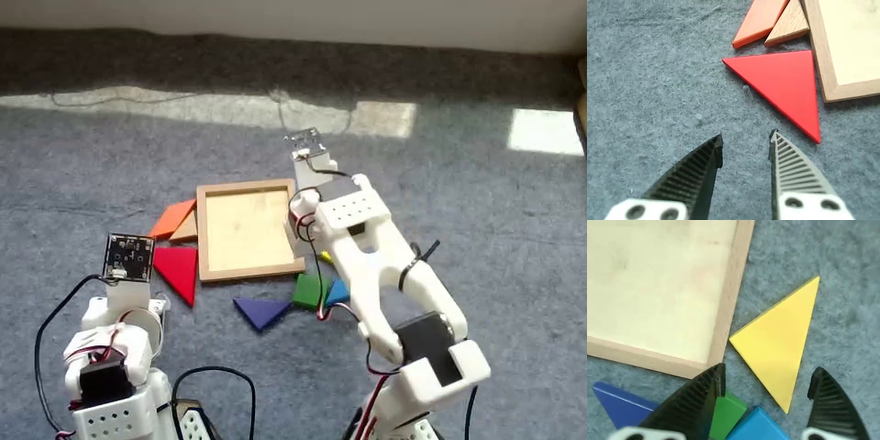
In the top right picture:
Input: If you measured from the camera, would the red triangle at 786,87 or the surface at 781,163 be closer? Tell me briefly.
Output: Going with the surface at 781,163.
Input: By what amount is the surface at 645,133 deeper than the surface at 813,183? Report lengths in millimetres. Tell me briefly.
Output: About 88 mm.
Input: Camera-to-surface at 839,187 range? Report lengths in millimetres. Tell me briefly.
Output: It's about 138 mm away.
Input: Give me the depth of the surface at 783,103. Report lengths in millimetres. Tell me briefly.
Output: About 147 mm.
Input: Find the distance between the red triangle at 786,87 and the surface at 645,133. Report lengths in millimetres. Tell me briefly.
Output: Looks like 121 mm.
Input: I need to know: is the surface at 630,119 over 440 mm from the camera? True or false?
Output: false
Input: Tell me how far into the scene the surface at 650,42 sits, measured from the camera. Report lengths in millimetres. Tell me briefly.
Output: That's 192 mm.
